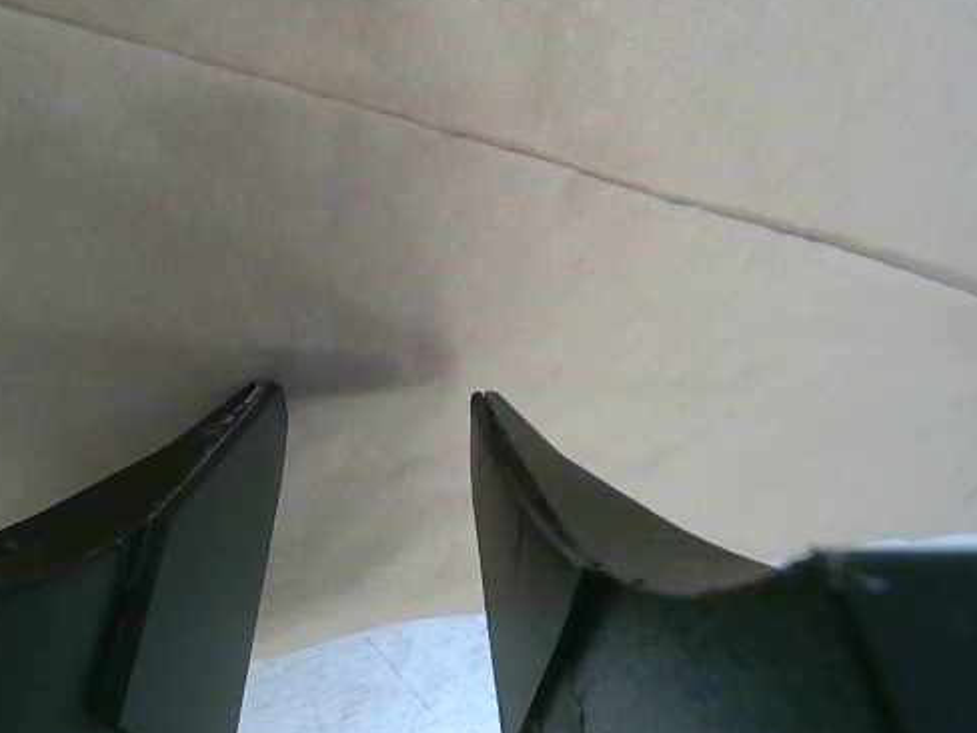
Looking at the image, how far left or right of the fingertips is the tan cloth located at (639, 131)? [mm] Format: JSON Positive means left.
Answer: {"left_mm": -53}
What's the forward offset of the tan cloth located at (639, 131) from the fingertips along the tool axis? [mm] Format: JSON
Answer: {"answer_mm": 50}
